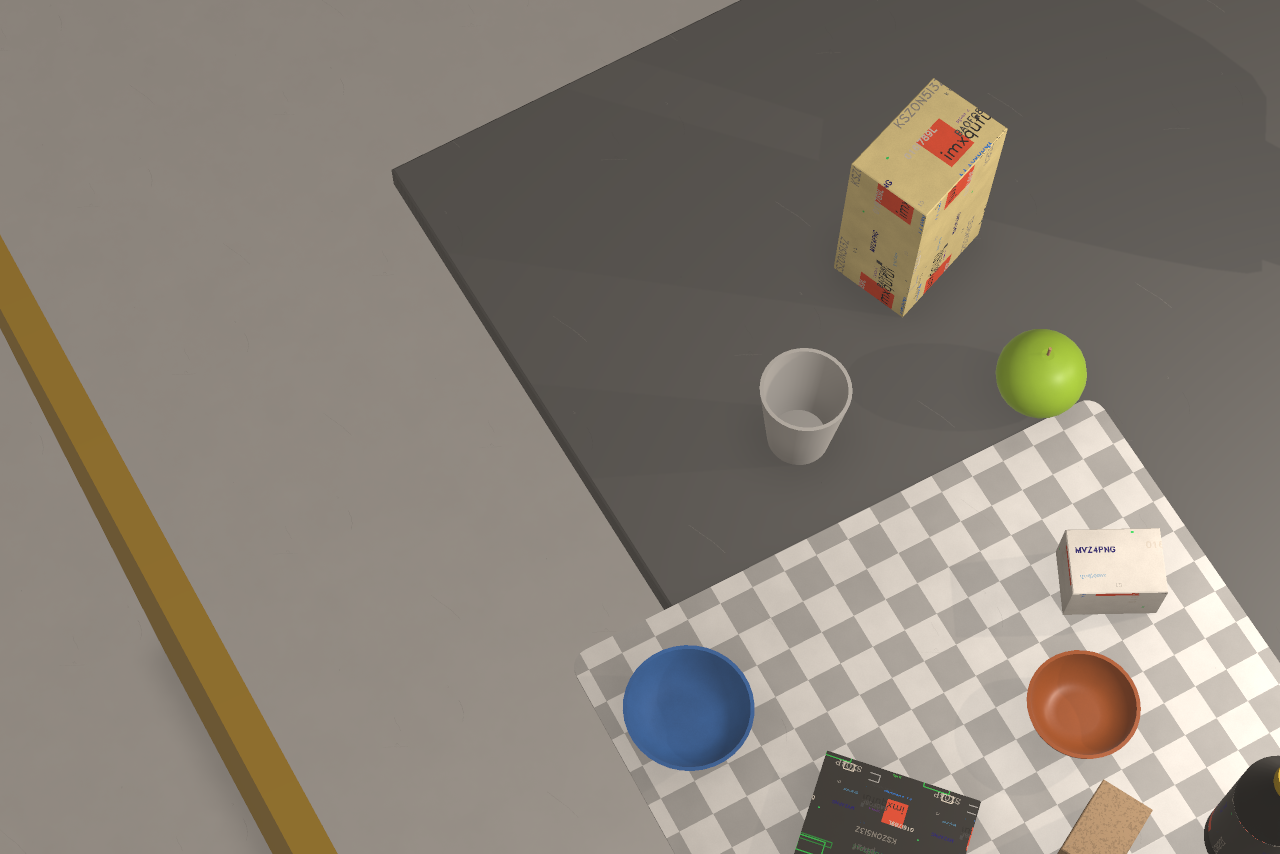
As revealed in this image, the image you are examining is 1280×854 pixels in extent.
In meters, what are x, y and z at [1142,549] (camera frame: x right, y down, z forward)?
(0.384, 0.094, 1.777)

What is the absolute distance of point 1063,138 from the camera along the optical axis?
6.538 ft

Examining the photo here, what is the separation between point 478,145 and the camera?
1984mm

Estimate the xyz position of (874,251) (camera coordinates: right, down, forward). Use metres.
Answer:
(0.188, -0.141, 1.866)

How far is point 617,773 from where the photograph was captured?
2.492m

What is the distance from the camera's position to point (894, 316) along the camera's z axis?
1916 millimetres

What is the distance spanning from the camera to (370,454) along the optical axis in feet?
8.701

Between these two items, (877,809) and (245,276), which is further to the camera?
(245,276)

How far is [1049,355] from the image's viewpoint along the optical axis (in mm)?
1825

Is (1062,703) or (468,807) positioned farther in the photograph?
(468,807)

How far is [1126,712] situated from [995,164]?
442 millimetres

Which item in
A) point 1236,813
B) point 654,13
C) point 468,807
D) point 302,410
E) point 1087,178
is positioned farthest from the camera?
point 654,13

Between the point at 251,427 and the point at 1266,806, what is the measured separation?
55.10 inches

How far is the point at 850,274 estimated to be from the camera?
1923mm

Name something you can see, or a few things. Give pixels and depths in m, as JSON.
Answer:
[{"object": "bowl", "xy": [688, 708], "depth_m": 1.762}, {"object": "cup", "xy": [803, 403], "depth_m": 1.866}]

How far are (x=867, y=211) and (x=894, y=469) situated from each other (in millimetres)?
207

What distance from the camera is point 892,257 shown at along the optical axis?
185.2 cm

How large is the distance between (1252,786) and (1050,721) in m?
0.184
